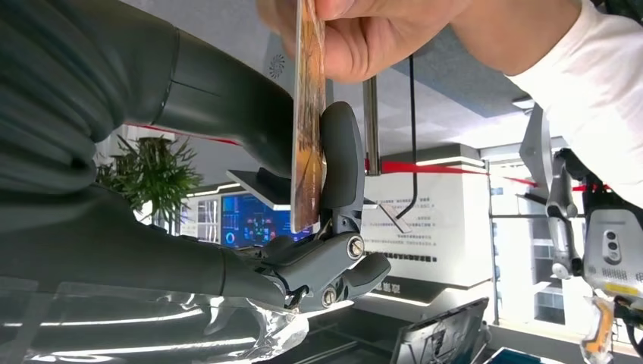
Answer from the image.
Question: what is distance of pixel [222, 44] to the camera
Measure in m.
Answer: Pixel [222, 44] sits 2.077 m from the camera.

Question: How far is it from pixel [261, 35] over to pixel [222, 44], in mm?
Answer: The vector from pixel [261, 35] to pixel [222, 44] has a length of 267 mm.

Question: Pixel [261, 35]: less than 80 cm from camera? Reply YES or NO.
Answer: NO

